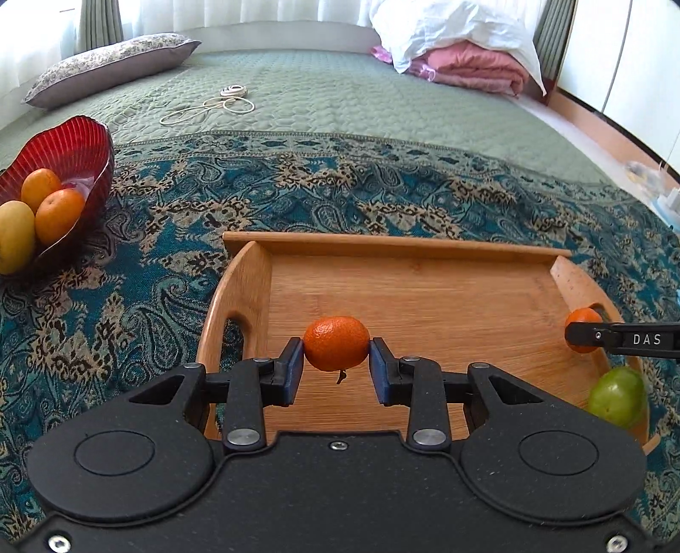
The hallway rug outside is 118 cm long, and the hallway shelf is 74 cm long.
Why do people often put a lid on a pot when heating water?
A lid keeps heat in, so the water boils sooner.

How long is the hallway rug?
The hallway rug is 118 cm long.

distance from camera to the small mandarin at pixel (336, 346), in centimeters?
Approximately 14.2cm.

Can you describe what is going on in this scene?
A black two-fingered gripper is holding a small orange fruit above a wooden tray on a patterned teal cloth. More fruit sits at the tray's right side and in a red bowl on the left. Behind them is a wide surface with a pale green quilted cover, with a pillow and some folded bedding on it.

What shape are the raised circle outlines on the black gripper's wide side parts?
They look like ovals.

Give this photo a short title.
Gripper Holding an Orange Fruit

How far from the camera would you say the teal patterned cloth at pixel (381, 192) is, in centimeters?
About 36.7cm.

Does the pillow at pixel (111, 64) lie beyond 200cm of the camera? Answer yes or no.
no

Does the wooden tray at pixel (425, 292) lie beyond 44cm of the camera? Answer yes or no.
no

